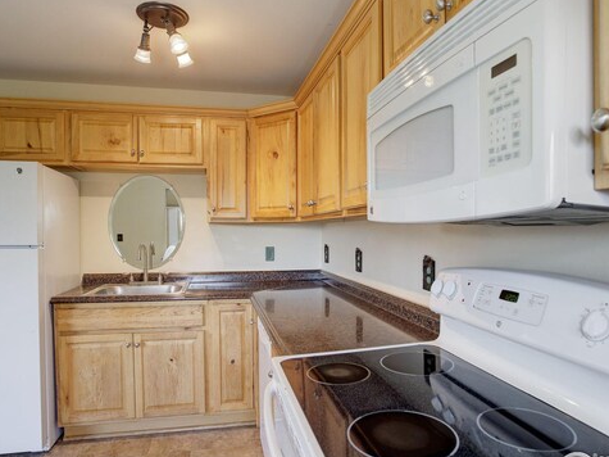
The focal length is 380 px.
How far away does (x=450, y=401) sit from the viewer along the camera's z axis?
0.88 m

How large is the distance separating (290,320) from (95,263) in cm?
189

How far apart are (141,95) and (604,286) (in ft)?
9.70

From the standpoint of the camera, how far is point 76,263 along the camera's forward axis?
106 inches

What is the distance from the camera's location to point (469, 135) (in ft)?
2.40

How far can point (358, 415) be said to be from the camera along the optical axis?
82cm

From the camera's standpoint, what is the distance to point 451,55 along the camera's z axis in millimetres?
777

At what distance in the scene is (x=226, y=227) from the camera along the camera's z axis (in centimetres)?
297

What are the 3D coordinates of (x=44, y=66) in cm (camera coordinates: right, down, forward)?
(-165, -102, 243)

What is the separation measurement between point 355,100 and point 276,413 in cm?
121

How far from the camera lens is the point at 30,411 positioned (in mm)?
2131

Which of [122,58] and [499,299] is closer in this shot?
[499,299]

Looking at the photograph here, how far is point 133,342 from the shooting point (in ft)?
7.72

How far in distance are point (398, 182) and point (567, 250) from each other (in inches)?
17.2

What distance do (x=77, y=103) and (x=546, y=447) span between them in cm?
288

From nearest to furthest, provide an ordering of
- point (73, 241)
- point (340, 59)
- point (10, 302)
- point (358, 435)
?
1. point (358, 435)
2. point (340, 59)
3. point (10, 302)
4. point (73, 241)

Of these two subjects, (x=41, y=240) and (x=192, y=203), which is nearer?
(x=41, y=240)

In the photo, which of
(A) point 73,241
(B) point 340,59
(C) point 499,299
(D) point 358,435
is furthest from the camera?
(A) point 73,241

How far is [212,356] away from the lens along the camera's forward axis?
2.45 metres

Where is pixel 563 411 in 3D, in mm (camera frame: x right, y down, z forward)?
(530, 375, 790)

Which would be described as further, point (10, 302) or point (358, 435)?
point (10, 302)

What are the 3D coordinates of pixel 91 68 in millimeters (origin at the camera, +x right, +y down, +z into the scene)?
(-1371, -1027, 2473)

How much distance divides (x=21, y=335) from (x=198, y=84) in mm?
1927
